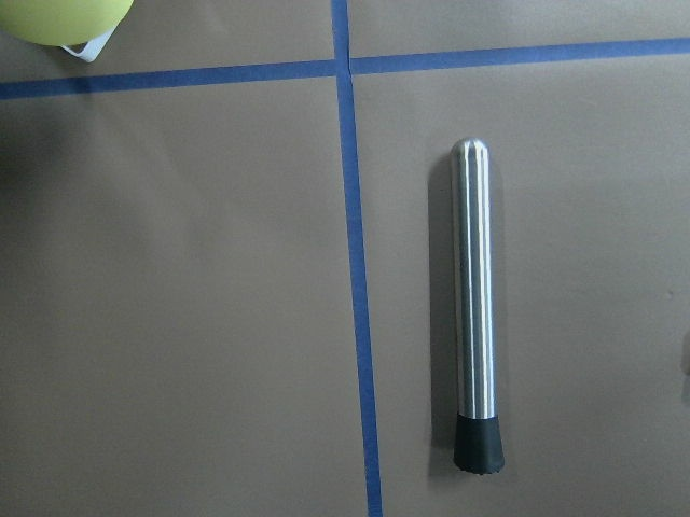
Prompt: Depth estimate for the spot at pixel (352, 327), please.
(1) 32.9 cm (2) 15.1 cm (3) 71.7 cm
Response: 1

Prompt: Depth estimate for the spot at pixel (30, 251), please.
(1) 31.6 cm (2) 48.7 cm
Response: 1

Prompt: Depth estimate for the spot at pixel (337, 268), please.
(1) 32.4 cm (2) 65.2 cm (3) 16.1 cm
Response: 1

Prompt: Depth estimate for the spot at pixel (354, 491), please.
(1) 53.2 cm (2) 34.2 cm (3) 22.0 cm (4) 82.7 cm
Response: 2

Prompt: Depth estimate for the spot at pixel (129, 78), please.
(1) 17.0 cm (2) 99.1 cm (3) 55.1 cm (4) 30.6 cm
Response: 4

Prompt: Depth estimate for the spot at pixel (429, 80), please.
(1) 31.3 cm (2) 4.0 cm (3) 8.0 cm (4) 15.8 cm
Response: 1

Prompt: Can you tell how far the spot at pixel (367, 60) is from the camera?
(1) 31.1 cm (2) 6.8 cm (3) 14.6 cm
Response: 1

